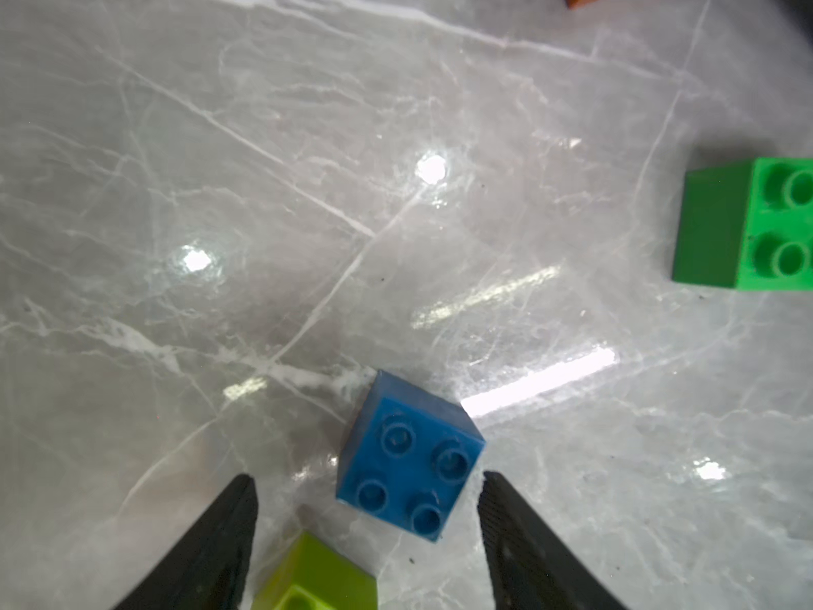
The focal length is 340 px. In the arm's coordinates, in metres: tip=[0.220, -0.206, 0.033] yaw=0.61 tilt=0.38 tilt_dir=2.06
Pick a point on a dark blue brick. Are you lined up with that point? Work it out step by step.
Dark blue brick: at (408, 469)
Going straight down, the gripper lands at: (371, 492)
Offset right in the image ≈ 0.010 m
Offset up in the image ≈ 0.006 m
Image right, in the arm's axes = (cos(yaw), sin(yaw)) = (cos(0.61), sin(0.61)) = (0.820, 0.573)
Image up, in the arm's axes = (-sin(yaw), cos(yaw)) = (-0.573, 0.820)
Move = offset right * image right + offset up * image up = 0.010 * (0.820, 0.573) + 0.006 * (-0.573, 0.820) = (0.005, 0.011) m
Target = tip + move = (0.220, -0.206) + (0.005, 0.011) = (0.225, -0.195) m
Distance to move = sqrt(0.005^2 + 0.011^2) = 0.012 m
Lined up (within 0.02 m)? 0.012 < 0.02, so yes
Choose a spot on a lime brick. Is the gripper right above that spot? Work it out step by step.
Lime brick: at (315, 575)
Going straight down, the gripper lands at: (371, 492)
Offset right in the image ≈ -0.018 m
Offset up in the image ≈ -0.030 m
Image right, in the arm's axes = (cos(yaw), sin(yaw)) = (cos(0.61), sin(0.61)) = (0.820, 0.573)
Image up, in the arm's axes = (-sin(yaw), cos(yaw)) = (-0.573, 0.820)
Move = offset right * image right + offset up * image up = -0.018 * (0.820, 0.573) + (-0.030) * (-0.573, 0.820) = (0.002, -0.035) m
Target = tip + move = (0.220, -0.206) + (0.002, -0.035) = (0.222, -0.241) m
Distance to move = sqrt(0.002^2 + (-0.035)^2) = 0.035 m
Lined up (within 0.02 m)? 0.035 >= 0.02, so no
